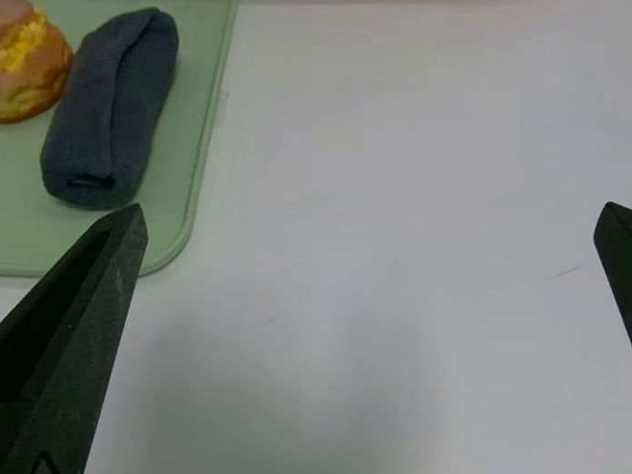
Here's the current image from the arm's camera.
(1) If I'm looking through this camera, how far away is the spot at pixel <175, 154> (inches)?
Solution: ~13.5 in
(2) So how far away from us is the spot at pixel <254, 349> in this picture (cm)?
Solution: ~28.1 cm
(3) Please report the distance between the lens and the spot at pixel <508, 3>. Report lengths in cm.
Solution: ~40.3 cm
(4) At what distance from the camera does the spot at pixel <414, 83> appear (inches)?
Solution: ~14.4 in
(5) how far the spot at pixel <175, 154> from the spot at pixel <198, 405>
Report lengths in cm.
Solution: ~14.8 cm
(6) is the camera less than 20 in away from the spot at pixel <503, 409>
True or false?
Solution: true
